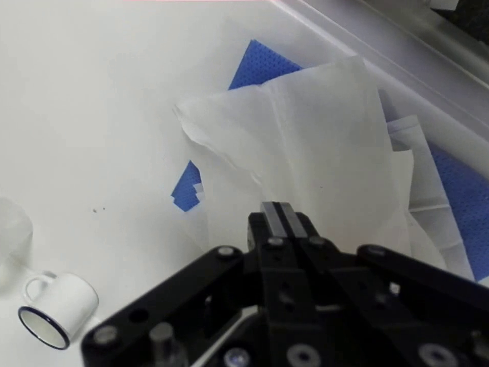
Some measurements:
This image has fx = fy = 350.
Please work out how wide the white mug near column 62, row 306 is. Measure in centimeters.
10.9 centimeters
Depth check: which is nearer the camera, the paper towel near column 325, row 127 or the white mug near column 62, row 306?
The paper towel
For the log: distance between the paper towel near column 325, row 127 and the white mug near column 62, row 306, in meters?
0.452 meters
